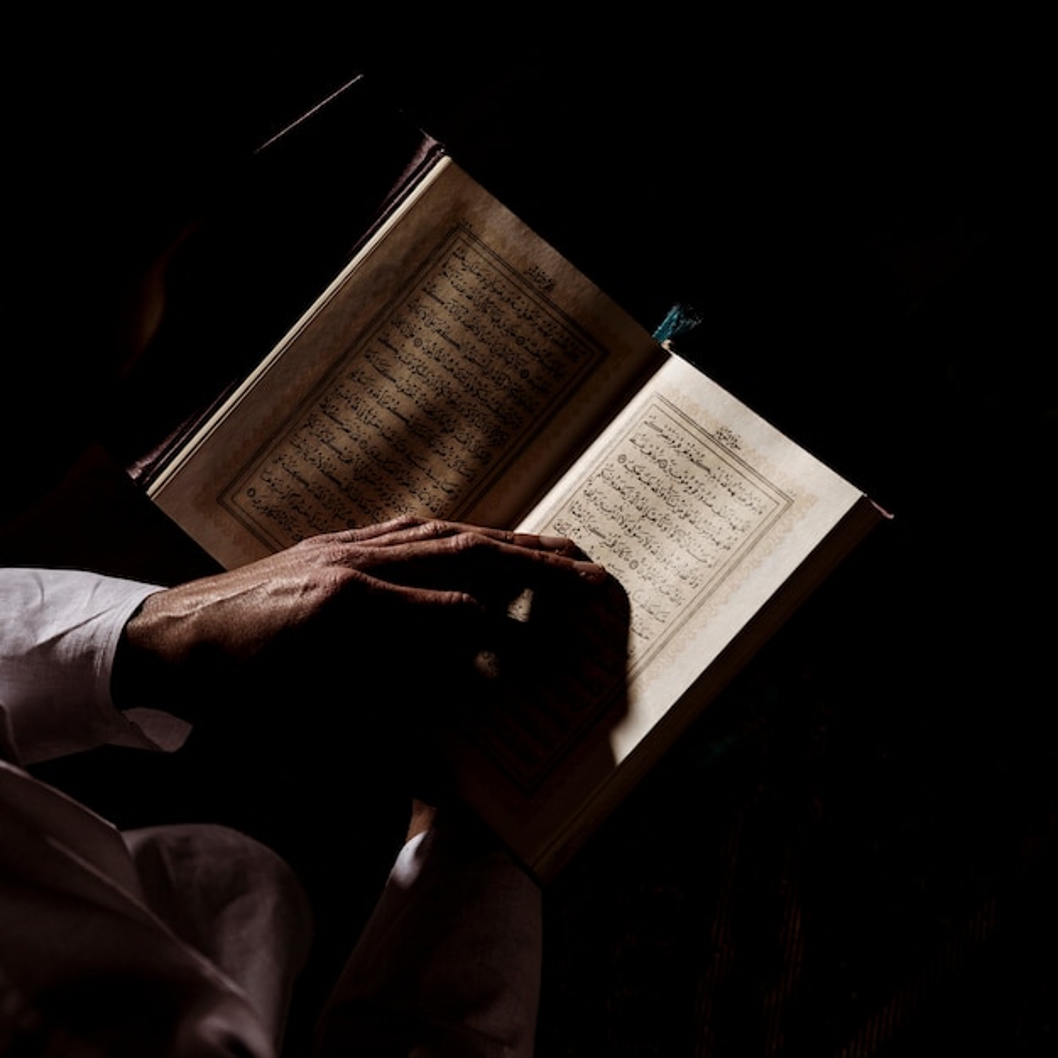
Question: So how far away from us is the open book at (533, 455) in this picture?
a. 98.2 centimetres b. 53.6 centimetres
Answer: b. 53.6 centimetres

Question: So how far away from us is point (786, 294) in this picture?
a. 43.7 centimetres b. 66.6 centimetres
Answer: b. 66.6 centimetres

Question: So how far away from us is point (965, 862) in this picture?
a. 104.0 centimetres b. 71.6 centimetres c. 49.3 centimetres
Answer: b. 71.6 centimetres

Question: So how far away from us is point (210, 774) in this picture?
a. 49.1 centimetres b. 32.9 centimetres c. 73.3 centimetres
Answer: c. 73.3 centimetres

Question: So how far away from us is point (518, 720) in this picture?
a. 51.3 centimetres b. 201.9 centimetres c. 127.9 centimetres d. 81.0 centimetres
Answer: a. 51.3 centimetres

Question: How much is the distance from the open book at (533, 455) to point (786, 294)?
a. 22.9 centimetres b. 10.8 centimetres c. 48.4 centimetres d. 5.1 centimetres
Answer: a. 22.9 centimetres

